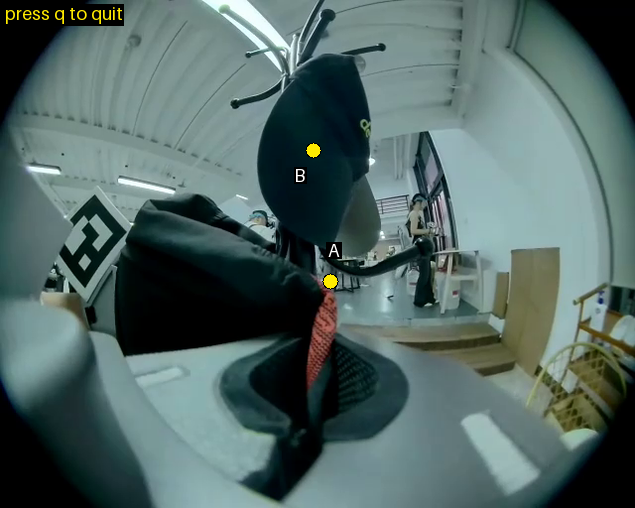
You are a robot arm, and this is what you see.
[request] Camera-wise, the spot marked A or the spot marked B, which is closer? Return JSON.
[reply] {"value": "spot marked B"}
